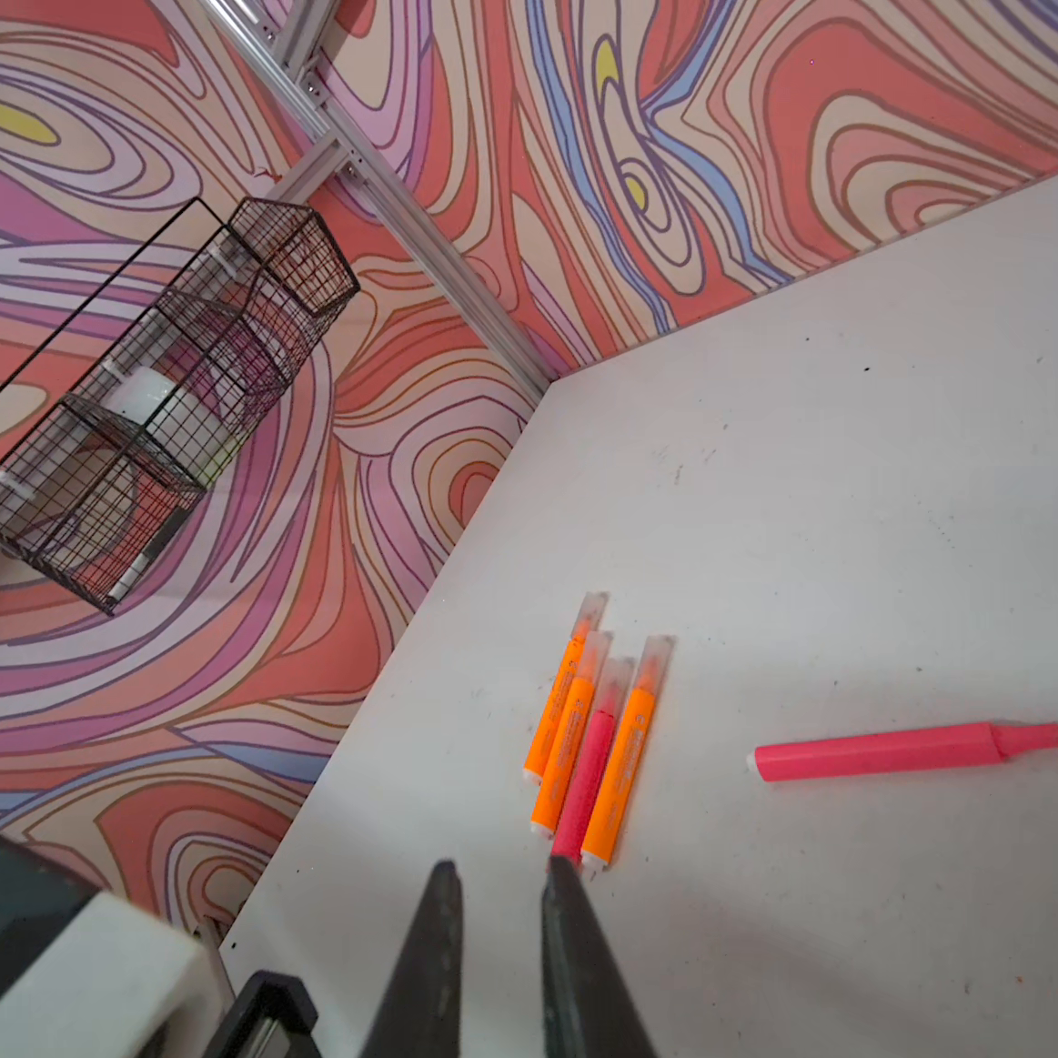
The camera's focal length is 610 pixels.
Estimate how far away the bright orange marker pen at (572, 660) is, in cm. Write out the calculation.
True size ≈ 14.0 cm
Edges: (529, 780), (598, 593)
Apparent size = √((598 − 529)² + (780 − 593)²) = 199 px
Distance from the camera = focal length × true size ÷ apparent size = 610 × 14.0 ÷ 199 = 42.9 cm
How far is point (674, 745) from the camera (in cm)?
34.7
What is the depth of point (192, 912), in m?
0.618
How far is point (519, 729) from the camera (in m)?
0.450
